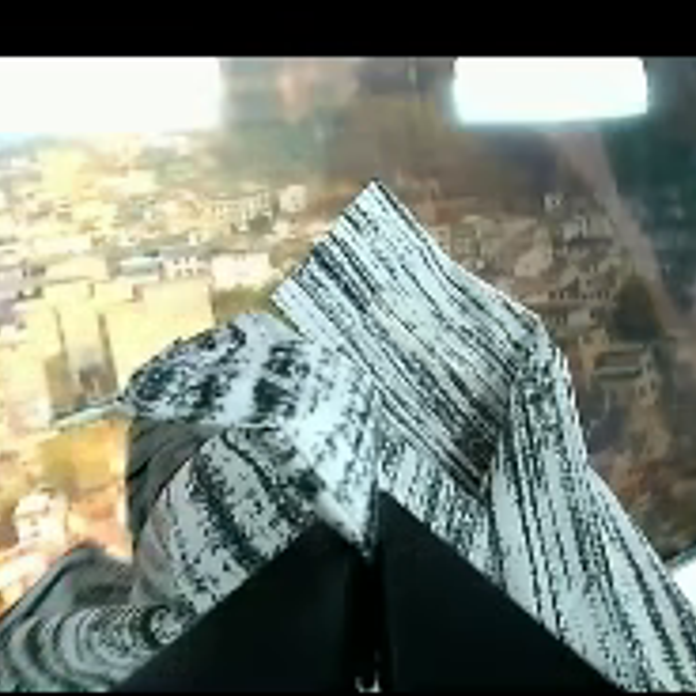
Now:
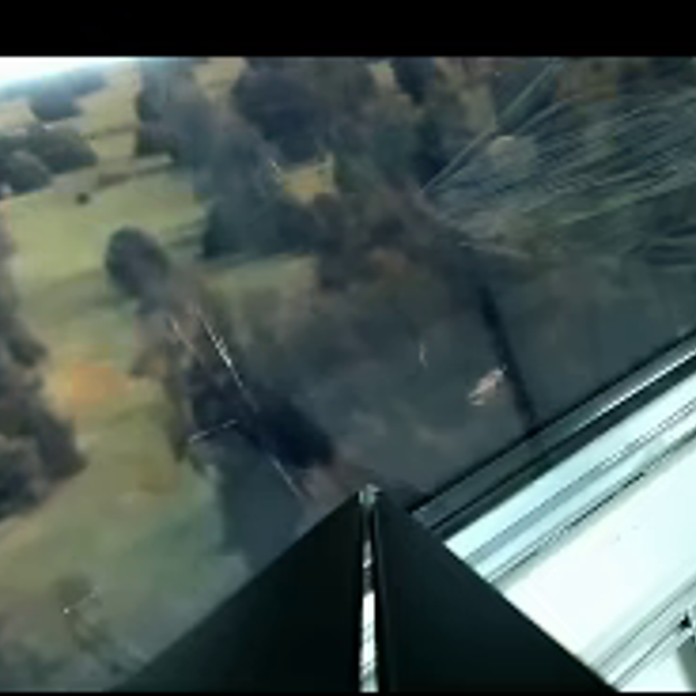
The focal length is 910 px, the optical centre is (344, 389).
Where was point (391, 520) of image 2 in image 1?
on the gripper
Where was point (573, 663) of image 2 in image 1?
on the gripper
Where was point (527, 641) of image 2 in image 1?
on the gripper
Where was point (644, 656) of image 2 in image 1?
out of view
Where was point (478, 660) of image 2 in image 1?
on the gripper
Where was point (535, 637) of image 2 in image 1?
on the gripper
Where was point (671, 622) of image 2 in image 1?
out of view
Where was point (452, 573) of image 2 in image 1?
on the gripper
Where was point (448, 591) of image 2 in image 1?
on the gripper
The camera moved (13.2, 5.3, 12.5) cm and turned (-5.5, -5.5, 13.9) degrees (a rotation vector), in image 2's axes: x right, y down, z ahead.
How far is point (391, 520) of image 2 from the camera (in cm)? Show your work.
Match in image 1: it moves with the camera, so can't triangulate
Depth ~ 15.6 cm
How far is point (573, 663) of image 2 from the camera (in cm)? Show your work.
Match in image 1: it moves with the camera, so can't triangulate
Depth ~ 10.6 cm
